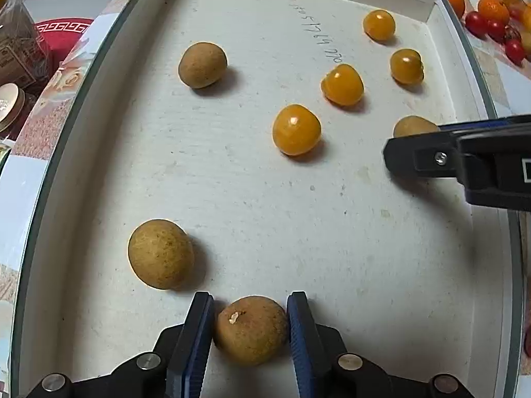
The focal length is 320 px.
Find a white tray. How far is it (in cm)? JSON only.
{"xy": [415, 273], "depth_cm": 13.5}
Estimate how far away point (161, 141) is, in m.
0.150
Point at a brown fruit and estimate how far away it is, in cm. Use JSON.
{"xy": [252, 329], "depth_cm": 10.2}
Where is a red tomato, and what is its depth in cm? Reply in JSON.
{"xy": [493, 31], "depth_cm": 19.5}
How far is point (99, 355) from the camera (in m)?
0.121
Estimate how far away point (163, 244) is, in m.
0.111
